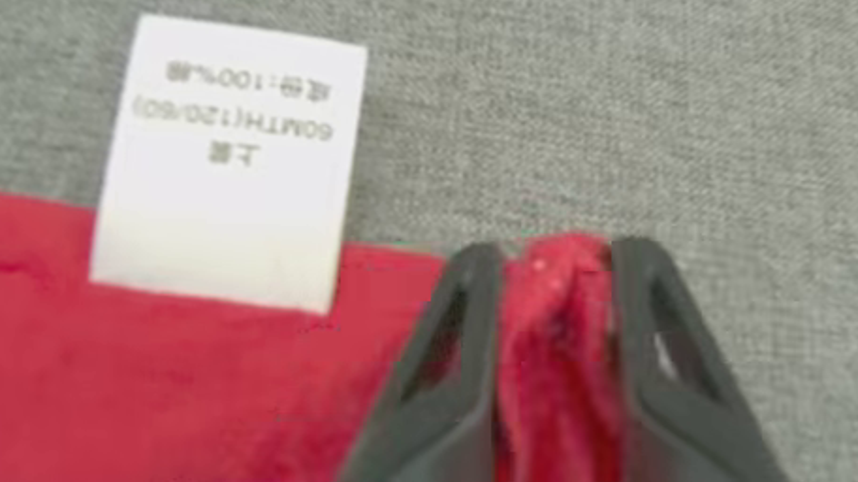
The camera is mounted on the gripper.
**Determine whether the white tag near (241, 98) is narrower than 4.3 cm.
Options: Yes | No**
Yes

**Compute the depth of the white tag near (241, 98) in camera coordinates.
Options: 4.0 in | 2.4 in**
4.0 in

